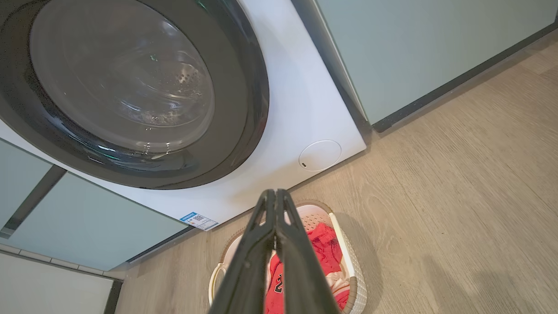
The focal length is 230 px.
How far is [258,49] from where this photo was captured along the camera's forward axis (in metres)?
0.347

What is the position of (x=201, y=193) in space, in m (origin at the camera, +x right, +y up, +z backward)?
(-0.218, -0.102, -0.627)

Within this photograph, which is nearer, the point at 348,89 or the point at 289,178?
the point at 348,89

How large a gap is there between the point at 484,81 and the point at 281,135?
0.532 meters

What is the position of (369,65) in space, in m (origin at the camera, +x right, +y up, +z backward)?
(0.183, 0.184, -0.458)

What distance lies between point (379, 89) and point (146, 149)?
538mm

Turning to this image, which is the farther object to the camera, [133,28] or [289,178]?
[289,178]

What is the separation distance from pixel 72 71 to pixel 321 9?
1.475 feet

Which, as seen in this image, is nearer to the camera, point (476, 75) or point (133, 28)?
point (133, 28)

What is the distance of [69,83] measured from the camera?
0.387 meters

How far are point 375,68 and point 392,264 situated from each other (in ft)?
1.308

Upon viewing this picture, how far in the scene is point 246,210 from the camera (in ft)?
2.386

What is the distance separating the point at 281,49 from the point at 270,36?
0.028 m

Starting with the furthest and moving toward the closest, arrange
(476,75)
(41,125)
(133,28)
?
1. (476,75)
2. (41,125)
3. (133,28)

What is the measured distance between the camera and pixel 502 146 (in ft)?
1.491

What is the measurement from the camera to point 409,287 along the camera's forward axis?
41.3cm

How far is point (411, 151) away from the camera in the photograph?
0.562m

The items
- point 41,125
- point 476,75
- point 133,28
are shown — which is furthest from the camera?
point 476,75

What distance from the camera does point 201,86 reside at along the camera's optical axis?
424 millimetres

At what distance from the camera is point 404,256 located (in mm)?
446

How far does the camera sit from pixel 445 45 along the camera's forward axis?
45.4cm

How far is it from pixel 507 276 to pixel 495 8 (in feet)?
1.602

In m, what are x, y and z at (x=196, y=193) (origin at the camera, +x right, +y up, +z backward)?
(-0.231, -0.103, -0.623)
